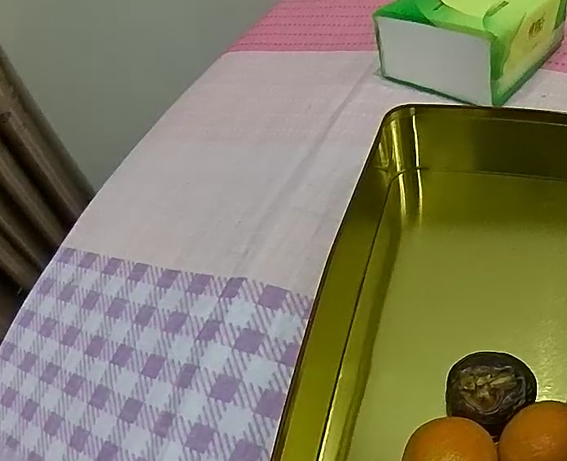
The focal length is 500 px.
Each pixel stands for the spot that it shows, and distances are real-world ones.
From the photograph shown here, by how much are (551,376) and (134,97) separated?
0.816 metres

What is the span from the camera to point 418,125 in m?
0.267

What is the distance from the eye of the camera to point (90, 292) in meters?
0.312

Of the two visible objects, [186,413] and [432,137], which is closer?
[186,413]

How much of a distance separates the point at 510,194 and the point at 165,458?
228 millimetres

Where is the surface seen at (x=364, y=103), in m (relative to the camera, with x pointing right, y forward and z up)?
(0.055, 0.360, 0.095)

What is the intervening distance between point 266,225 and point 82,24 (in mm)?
671

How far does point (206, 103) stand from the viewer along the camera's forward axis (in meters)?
0.429

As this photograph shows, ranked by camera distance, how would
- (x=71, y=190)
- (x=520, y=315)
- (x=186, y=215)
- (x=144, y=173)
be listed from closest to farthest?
(x=520, y=315)
(x=186, y=215)
(x=144, y=173)
(x=71, y=190)

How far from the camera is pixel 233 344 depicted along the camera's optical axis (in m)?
0.248

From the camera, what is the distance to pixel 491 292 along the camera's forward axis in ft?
0.732

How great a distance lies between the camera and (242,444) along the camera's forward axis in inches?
8.29

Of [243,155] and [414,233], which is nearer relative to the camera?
[414,233]

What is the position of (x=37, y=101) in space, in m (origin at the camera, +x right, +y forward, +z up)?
(-0.542, 0.976, 0.296)

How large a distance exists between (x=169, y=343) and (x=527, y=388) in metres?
0.182

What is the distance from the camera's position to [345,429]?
0.654 feet

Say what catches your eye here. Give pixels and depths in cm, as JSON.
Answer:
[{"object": "green tissue pack", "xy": [472, 29], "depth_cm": 28.9}, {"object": "gold metal tray", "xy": [524, 172], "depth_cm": 26.3}]

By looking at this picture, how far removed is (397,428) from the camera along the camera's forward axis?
0.635 feet
